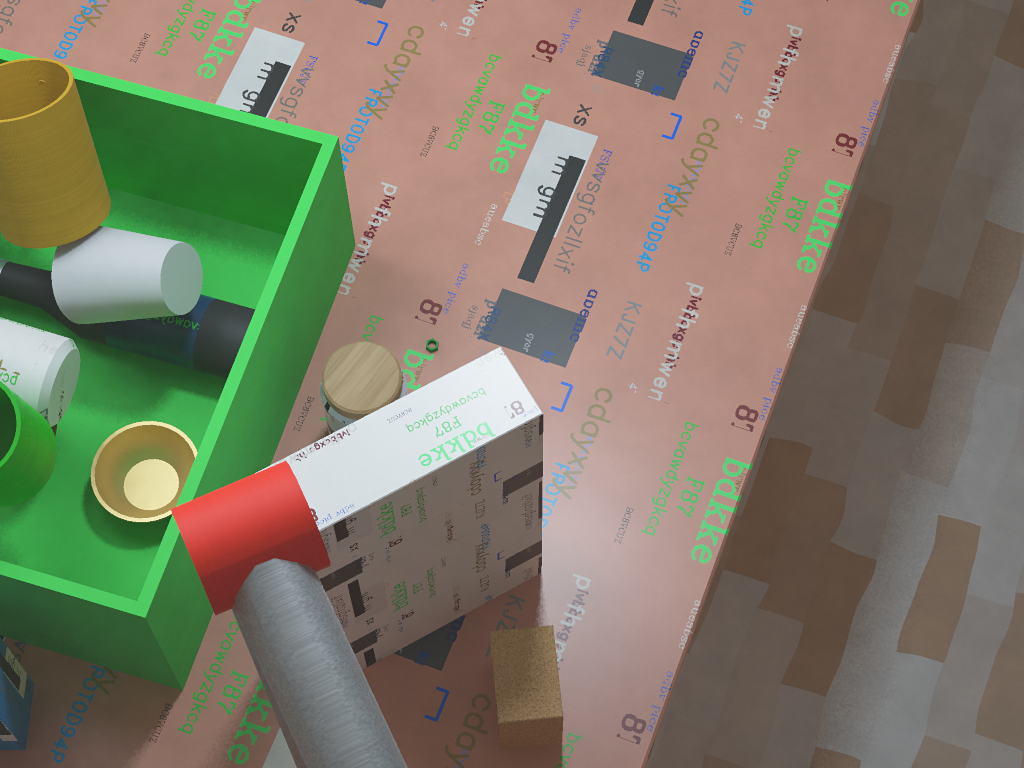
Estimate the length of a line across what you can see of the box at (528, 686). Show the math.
True size: about 4.7 cm
Edge pixels: (494, 690), (559, 683)
Size in pixels = sqrt((559 - 494)^2 + (690 - 683)^2) = 65 px
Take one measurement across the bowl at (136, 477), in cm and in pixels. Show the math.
True size: about 8.1 cm
Edge pixels: (120, 518), (159, 422)
Size in pixels = sqrt((159 - 120)^2 + (518 - 422)^2) = 104 px
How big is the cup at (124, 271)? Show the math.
True size: about 11.2 cm
Edge pixels: (52, 279), (201, 264)
Size in pixels = sqrt((201 - 52)^2 + (279 - 264)^2) = 150 px
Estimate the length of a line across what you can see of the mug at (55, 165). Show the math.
True size: about 13.8 cm
Edge pixels: (55, 60), (55, 246)
Size in pixels = 246 - 60 = 186 px
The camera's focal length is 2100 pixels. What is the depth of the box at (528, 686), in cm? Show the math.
Depth = focal length * true size / size in pixels = 2100 * 4.7 / 65 = 151.8 cm
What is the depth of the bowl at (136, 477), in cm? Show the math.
Depth = focal length * true size / size in pixels = 2100 * 8.1 / 104 = 163.6 cm
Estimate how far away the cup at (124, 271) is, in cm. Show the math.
Depth = focal length * true size / size in pixels = 2100 * 11.2 / 150 = 156.8 cm
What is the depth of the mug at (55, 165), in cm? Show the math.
Depth = focal length * true size / size in pixels = 2100 * 13.8 / 186 = 155.8 cm
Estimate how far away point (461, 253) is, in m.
1.741
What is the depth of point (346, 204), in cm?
167.5
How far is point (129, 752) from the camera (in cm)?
156.4
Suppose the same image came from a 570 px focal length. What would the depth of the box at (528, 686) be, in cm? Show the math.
Depth = focal length * true size / size in pixels = 570 * 4.7 / 65 = 41.2 cm
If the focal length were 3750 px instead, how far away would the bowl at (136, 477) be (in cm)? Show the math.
Depth = focal length * true size / size in pixels = 3750 * 8.1 / 104 = 292.1 cm
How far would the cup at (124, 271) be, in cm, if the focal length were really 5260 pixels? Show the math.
Depth = focal length * true size / size in pixels = 5260 * 11.2 / 150 = 392.7 cm
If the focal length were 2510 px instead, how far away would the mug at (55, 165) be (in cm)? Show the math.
Depth = focal length * true size / size in pixels = 2510 * 13.8 / 186 = 186.2 cm
